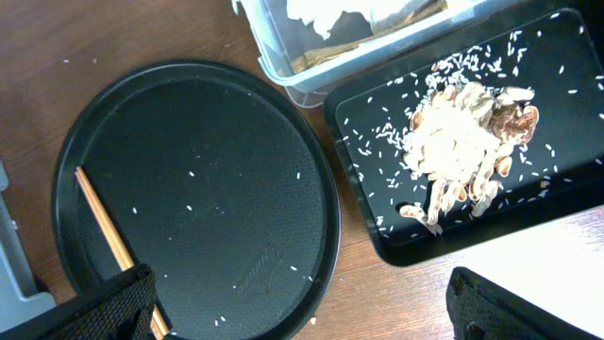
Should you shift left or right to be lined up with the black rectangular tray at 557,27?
Confirmed: right.
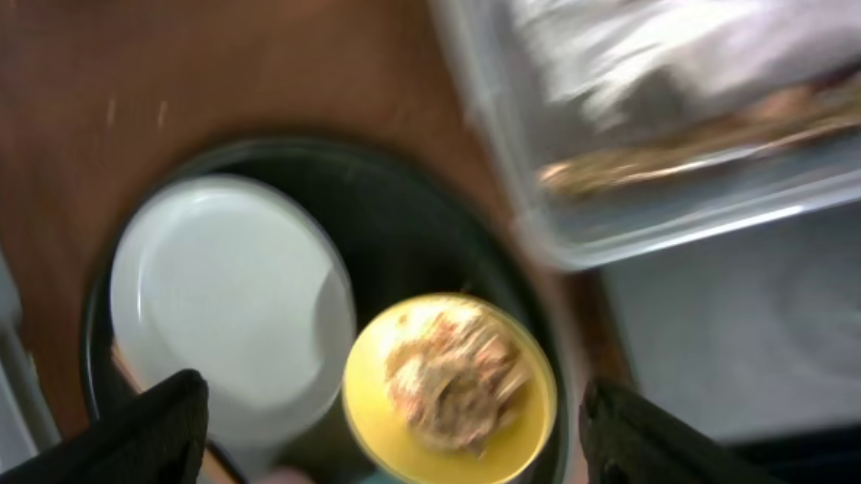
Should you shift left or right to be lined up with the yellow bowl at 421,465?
Confirmed: right.
